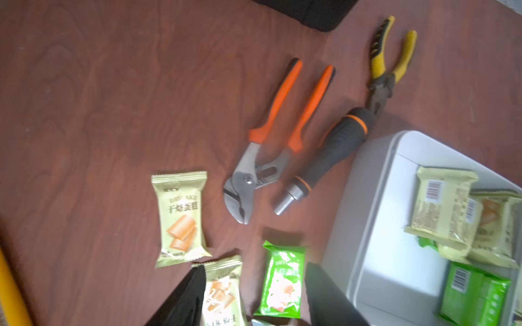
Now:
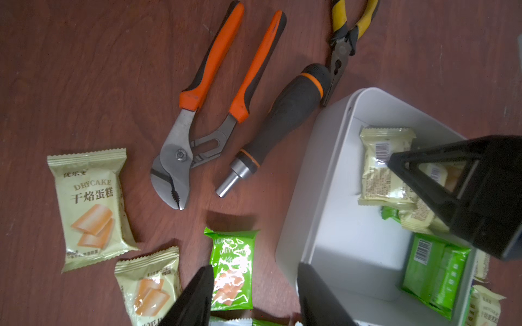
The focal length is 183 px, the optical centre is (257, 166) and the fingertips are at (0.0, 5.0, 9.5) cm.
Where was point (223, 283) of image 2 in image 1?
[277, 291]
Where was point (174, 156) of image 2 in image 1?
[244, 179]
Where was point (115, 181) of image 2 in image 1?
[199, 197]
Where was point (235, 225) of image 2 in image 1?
[286, 240]
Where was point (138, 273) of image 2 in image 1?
[210, 275]
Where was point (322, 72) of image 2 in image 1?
[367, 115]
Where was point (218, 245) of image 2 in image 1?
[275, 257]
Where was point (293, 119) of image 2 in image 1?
[342, 153]
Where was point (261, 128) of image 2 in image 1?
[313, 159]
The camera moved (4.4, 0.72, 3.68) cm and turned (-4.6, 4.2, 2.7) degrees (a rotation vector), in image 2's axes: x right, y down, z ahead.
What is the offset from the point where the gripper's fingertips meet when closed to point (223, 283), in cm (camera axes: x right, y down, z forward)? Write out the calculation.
Same point in image 1: (277, 291)
Lens distortion: small
Corrected for the turn = (277, 291) rotated by (4.6, -4.2, -2.7) degrees = (268, 269)
Shift in x = 268 - 223 = 45 px
Pixels from centre = 268 - 257 = 11 px
Depth = (focal length * move right - pixels from centre * move ahead) / shift = (183 * 4.4 - 11 * 3.68) / 45 = (805.2 - 40.48) / 45 = 764.72 / 45 = 17.0 cm
Right of the camera ~ -3.2 cm
Down from the camera ~ 10.2 cm
From the fingertips = (right, down, depth) - fingertips = (-3.2, 10.2, 17.0) - (0.0, 5.0, 9.5) = (-3.2, 5.2, 7.5) cm
Between the fingers? no
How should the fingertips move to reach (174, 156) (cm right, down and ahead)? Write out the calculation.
Same point in image 1: (244, 179)
Lens distortion: small
Corrected for the turn = (244, 179) rotated by (4.6, -4.2, -2.7) degrees = (231, 165)
Shift in x = 231 - 174 = 57 px
Pixels from centre = 231 - 257 = -26 px
Depth = (focal length * move right - pixels from centre * move ahead) / shift = (183 * 4.4 - (-26) * 3.68) / 57 = (805.2 - (-95.68)) / 57 = 900.88 / 57 = 15.8 cm
Right of the camera = (x - centre x) * depth / focal length = (174 - 257) * 15.8 / 183 = -7.2 cm
Down from the camera = (y - centre y) * depth / focal length = (156 - 166) * 15.8 / 183 = -0.9 cm
From the fingertips = (right, down, depth) - fingertips = (-7.2, -0.9, 15.8) - (0.0, 5.0, 9.5) = (-7.2, -5.9, 6.3) cm
Between the fingers? no
